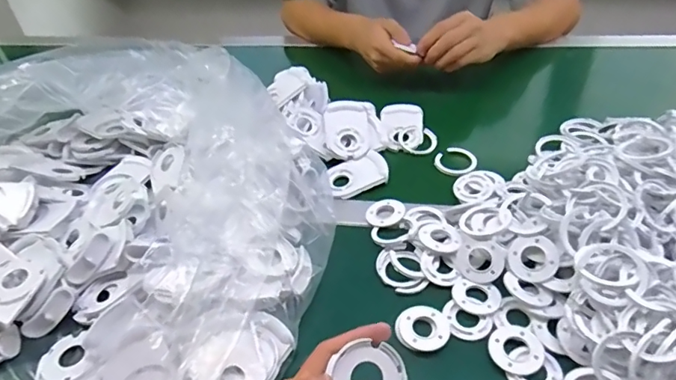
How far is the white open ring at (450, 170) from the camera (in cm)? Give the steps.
Opposite edges: (433, 162), (477, 162)
Actual size ≈ 5.7 cm
Size in pixels = 477 − 433 = 44 px
Focal length ≈ 490 px
Depth = focal length × actual size ÷ size in pixels = 490 × 5.7 ÷ 44 = 63.5 cm
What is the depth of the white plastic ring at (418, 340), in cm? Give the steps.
Opposite edges: (394, 329), (450, 329)
Actual size ≈ 5.0 cm
Size in pixels = 450 − 394 = 56 px
Depth = focal length × actual size ÷ size in pixels = 490 × 5.0 ÷ 56 = 43.8 cm
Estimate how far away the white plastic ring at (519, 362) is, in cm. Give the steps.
Opposite edges: (488, 350), (544, 350)
Actual size ≈ 4.9 cm
Size in pixels = 544 − 488 = 56 px
Depth = focal length × actual size ÷ size in pixels = 490 × 4.9 ÷ 56 = 42.9 cm
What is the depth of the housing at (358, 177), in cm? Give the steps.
Opposite edges: (330, 186), (387, 162)
Actual size ≈ 7.7 cm
Size in pixels = √((387 − 330)² + (186 − 162)²) = 62 px
Depth = focal length × actual size ÷ size in pixels = 490 × 7.7 ÷ 62 = 60.9 cm
